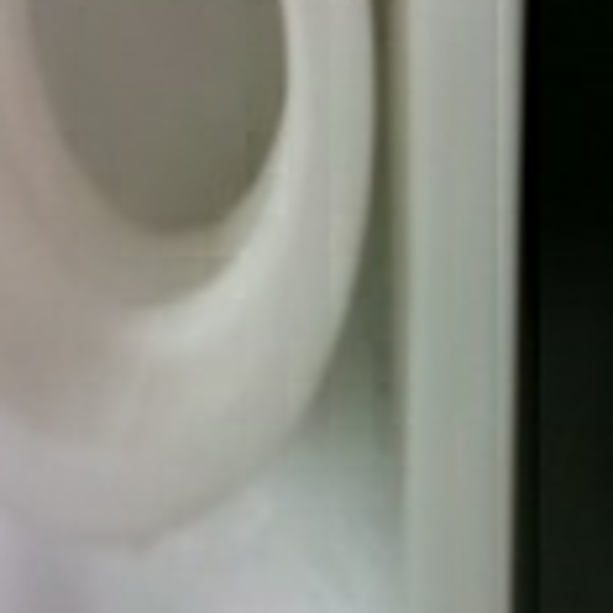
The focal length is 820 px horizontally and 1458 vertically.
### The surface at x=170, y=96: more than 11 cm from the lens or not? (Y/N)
N

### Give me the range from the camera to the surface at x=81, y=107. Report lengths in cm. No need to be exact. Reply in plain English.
Roughly 8 cm.

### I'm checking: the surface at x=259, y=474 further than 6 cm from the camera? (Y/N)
Y

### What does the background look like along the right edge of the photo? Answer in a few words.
Plain and very dark

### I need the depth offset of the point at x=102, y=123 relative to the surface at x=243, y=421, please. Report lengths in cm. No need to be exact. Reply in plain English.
Around 2 cm, I think.

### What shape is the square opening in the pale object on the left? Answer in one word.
Oval

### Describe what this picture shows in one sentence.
A blurry close-up shows a pale, rounded object with an oval opening, next to a straight, pale vertical strip with a dark area beyond it.

